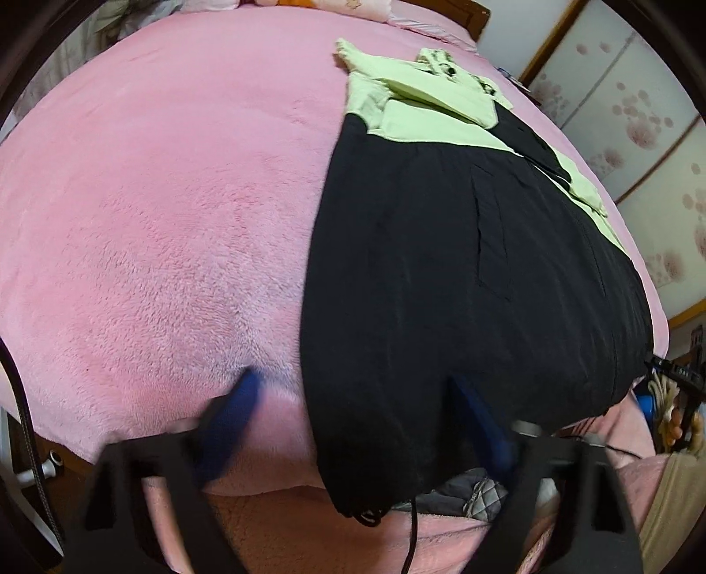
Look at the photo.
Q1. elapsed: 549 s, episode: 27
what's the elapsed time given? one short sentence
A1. The elapsed time is 549 s.

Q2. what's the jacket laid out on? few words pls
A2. a bed with a fuzzy pink cover

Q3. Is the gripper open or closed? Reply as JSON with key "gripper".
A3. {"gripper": "open"}

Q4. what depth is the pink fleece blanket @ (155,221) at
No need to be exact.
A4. I'd estimate 5 inches.

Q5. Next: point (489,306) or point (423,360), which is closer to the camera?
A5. Pretty sure it's point (423,360).

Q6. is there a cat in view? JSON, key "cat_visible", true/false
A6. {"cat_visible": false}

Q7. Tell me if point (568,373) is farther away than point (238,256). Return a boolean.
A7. true

